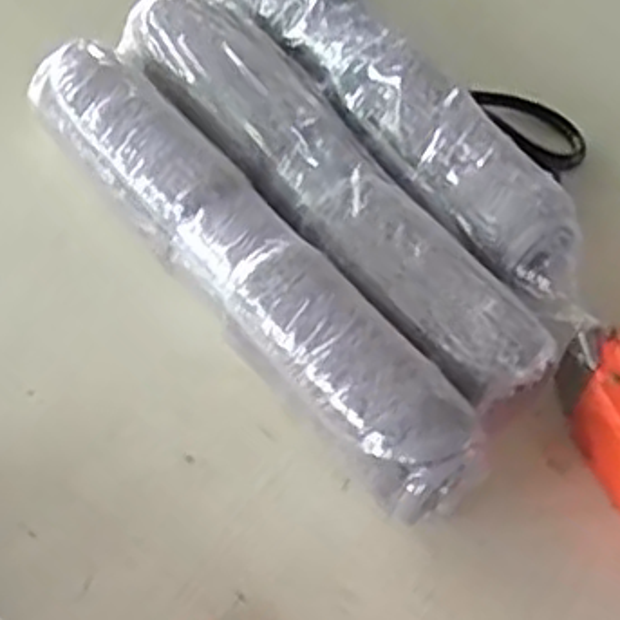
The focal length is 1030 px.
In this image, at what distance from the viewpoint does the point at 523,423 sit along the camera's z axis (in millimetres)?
615

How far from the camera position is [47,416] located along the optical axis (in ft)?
1.94

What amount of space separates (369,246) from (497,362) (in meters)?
0.11

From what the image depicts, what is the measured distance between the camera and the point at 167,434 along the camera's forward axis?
59.6 cm

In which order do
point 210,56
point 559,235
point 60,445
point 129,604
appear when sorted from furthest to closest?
1. point 210,56
2. point 559,235
3. point 60,445
4. point 129,604

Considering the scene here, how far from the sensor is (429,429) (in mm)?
538

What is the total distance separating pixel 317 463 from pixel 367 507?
0.04 metres

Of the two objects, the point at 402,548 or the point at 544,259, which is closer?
the point at 402,548

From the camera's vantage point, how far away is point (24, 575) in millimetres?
530

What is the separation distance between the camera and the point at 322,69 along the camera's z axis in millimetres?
748

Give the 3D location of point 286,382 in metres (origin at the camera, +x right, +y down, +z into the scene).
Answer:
(-0.013, 0.041, 0.579)

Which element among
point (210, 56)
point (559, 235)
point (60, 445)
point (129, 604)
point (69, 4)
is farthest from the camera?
point (69, 4)

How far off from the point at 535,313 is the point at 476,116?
14.3 cm

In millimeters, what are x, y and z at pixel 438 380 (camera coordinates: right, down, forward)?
(69, 39, 560)

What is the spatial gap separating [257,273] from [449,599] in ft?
0.69

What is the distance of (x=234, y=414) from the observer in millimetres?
607

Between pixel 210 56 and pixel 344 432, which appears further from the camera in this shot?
pixel 210 56

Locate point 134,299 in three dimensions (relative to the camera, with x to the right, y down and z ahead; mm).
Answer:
(-112, -7, 651)

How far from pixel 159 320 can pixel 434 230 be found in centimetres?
17.9

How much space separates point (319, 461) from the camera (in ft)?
1.92

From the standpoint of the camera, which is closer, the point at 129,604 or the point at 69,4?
the point at 129,604

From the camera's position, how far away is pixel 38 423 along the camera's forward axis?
588mm
